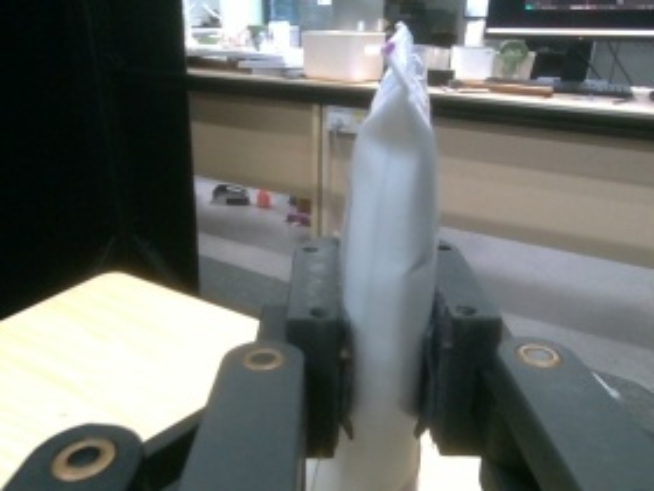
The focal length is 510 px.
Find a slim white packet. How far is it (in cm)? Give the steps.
Location: (358, 482)
Opposite edges: (342, 272), (433, 280)
Span in pixels = √((433 - 342)² + (280 - 272)²) = 91 px
Real span ≈ 1.4 cm
Depth = focal length × real span / span in pixels = 510 × 1.4 / 91 = 7.8 cm
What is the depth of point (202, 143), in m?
1.883
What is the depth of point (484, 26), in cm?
161.0
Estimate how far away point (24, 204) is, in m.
1.302
